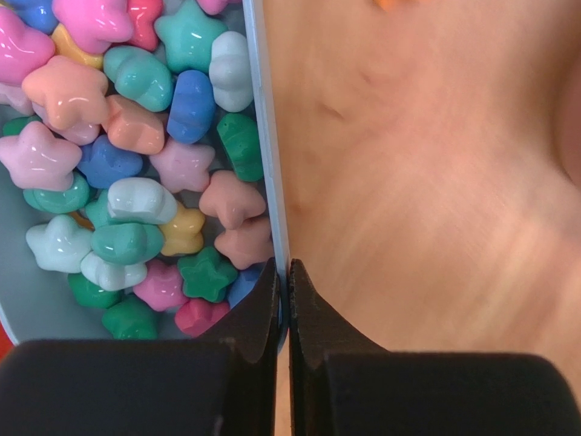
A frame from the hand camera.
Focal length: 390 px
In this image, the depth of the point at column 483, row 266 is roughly sixteen centimetres.
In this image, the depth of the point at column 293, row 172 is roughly sixteen centimetres.
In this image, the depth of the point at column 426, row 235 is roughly sixteen centimetres.
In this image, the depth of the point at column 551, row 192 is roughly fifteen centimetres.
